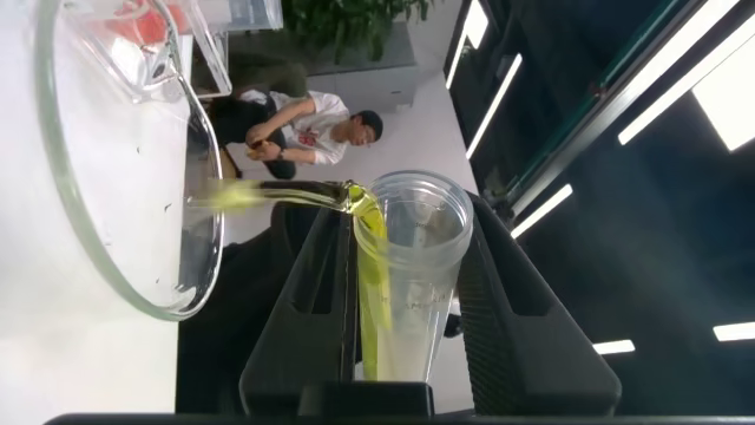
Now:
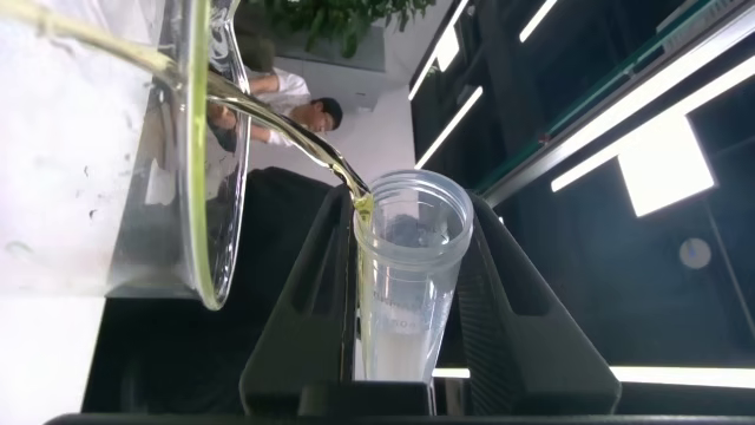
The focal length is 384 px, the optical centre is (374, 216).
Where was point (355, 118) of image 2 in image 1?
[396, 117]
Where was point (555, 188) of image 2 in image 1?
[623, 140]
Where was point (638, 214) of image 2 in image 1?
[730, 148]
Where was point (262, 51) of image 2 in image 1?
[294, 76]
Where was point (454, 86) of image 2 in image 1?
[491, 61]
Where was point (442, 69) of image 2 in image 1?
[476, 46]
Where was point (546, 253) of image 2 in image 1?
[629, 211]
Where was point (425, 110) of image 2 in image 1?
[465, 93]
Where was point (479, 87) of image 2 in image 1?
[518, 55]
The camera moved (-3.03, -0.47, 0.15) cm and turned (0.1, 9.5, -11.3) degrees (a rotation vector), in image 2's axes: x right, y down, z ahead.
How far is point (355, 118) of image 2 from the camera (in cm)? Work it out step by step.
Same point in image 1: (396, 117)
Lens distortion: small
With the camera's turn undone = (396, 117) rotated by (-0.1, -9.5, 11.3) degrees = (352, 118)
Disparity in x = 352 − 355 = -3 px, too small to triangulate
Depth ≈ 385.6 cm
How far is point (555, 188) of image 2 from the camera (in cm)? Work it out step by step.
Same point in image 1: (623, 140)
Lens distortion: small
With the camera's turn undone = (623, 140) rotated by (-0.1, -9.5, 11.3) degrees = (550, 187)
Disparity in x = 550 − 555 = -5 px, too small to triangulate
Depth ≈ 389.6 cm
